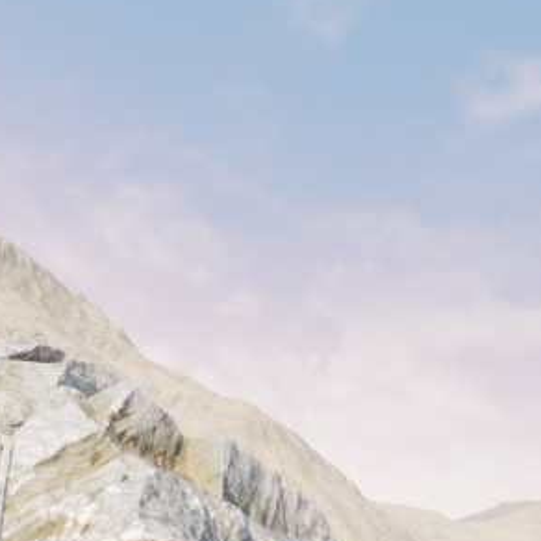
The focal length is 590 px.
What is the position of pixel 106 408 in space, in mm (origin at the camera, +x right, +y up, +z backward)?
(-9304, -7979, -31865)

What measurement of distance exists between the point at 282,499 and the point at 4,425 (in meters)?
17.9

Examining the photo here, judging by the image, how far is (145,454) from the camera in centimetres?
3172

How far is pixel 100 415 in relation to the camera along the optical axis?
31588 millimetres

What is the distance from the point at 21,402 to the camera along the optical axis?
34.6 m

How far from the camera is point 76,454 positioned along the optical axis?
2916 cm

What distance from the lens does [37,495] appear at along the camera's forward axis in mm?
26865

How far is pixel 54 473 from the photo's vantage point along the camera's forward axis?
91.3 ft

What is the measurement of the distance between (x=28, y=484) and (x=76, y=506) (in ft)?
24.5

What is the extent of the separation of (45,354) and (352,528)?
45.0m

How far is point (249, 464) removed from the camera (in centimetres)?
3387

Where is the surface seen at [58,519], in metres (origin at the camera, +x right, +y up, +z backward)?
(-8.15, -9.64, -20.83)

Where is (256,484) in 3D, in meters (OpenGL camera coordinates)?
(-0.88, -13.05, -34.02)

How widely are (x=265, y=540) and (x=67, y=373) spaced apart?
2016cm

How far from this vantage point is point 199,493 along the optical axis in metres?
25.7

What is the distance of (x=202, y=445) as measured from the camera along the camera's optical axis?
33446 mm
